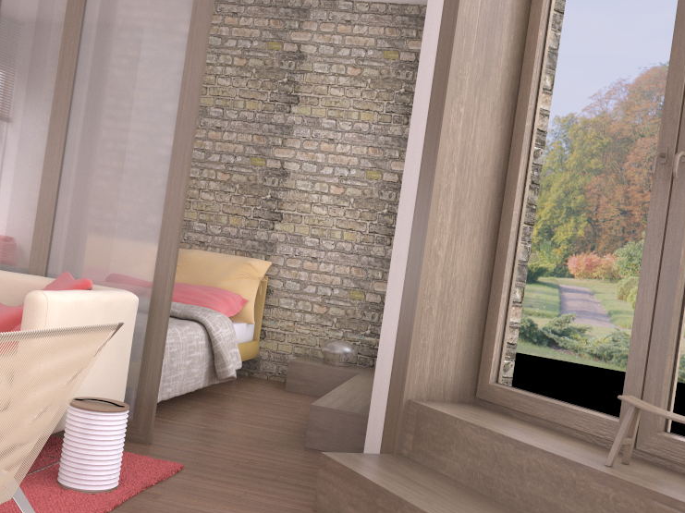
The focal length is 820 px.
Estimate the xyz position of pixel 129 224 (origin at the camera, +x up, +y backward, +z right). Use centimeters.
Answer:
(16, -412, -108)

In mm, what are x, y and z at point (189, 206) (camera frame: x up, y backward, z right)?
(433, -7042, -1330)

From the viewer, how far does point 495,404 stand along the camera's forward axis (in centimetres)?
365

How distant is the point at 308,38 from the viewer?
22.7ft

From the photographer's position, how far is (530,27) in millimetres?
3758

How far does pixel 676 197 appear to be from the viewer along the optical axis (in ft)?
9.77

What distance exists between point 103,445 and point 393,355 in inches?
52.8

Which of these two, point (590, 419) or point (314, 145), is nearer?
point (590, 419)

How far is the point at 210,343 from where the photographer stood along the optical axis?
216 inches

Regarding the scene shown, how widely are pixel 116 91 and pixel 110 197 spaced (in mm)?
549

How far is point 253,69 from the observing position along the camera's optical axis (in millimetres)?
6990

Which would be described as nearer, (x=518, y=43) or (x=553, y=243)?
(x=553, y=243)

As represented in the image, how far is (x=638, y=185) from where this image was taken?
3150mm

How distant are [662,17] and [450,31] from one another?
0.87 metres

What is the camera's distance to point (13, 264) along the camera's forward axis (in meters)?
4.27

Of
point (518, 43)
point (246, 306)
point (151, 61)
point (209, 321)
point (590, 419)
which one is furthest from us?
point (246, 306)

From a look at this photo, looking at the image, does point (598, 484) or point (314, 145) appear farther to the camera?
point (314, 145)

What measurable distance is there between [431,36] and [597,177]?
1043mm

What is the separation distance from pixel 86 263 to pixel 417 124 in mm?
1814

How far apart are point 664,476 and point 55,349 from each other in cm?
196

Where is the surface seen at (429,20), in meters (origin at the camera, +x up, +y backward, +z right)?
(1.09, -3.84, 0.40)

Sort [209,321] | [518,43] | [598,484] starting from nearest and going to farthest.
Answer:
[598,484] → [518,43] → [209,321]

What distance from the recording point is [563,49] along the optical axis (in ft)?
11.8
